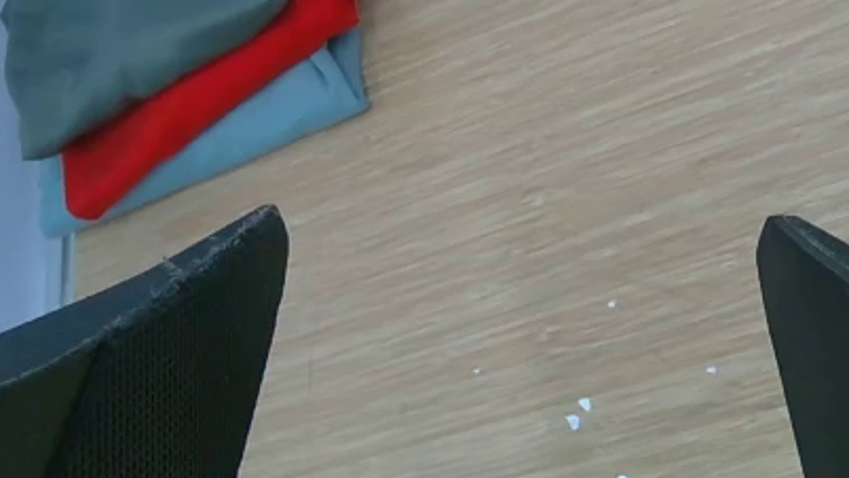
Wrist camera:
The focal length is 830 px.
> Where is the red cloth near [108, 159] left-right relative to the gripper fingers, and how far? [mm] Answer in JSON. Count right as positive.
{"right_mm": -266}
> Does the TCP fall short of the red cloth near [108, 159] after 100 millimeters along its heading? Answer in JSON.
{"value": true}
